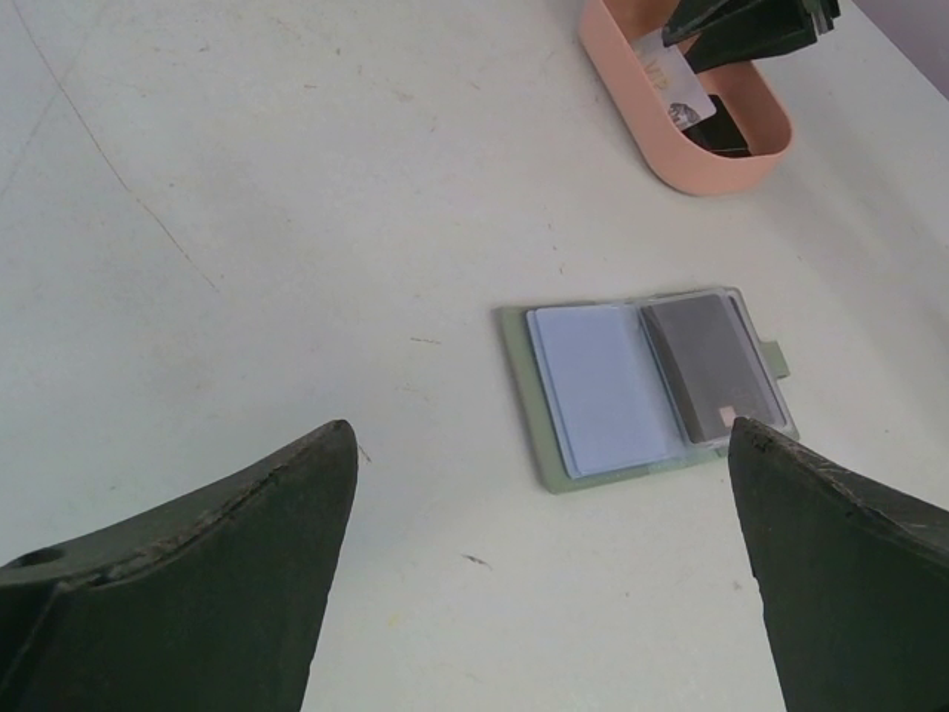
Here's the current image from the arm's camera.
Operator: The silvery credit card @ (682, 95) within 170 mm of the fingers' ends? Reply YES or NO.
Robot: NO
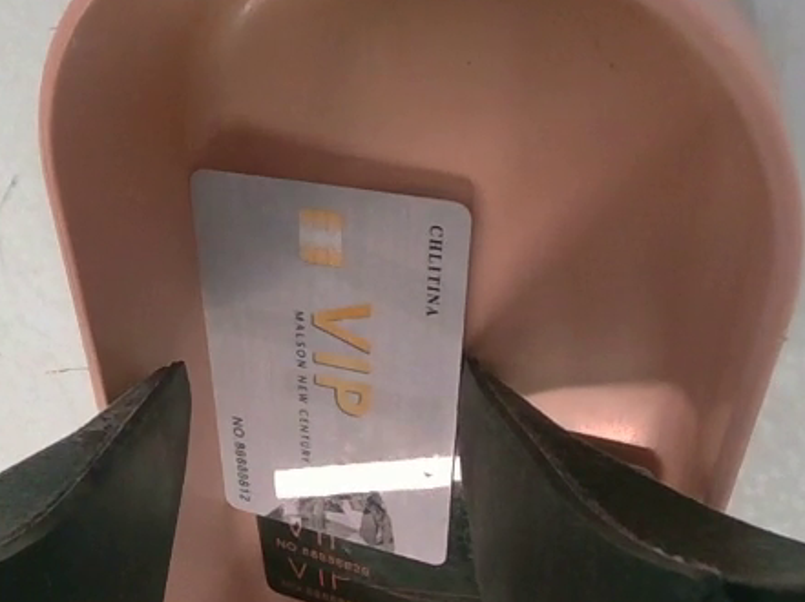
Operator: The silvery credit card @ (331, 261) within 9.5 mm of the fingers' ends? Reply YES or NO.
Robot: NO
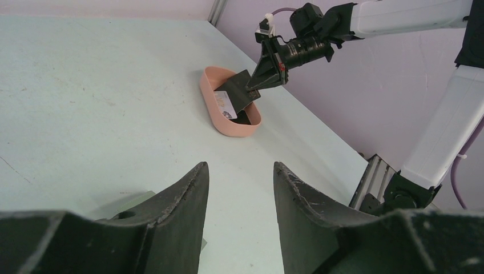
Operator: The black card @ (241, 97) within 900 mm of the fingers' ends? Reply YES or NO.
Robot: YES
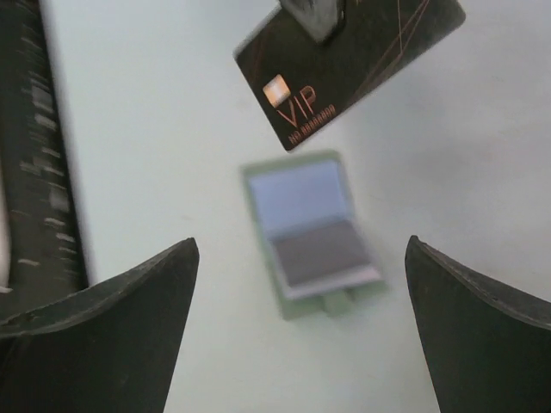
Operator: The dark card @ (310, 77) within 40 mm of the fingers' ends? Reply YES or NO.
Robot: NO
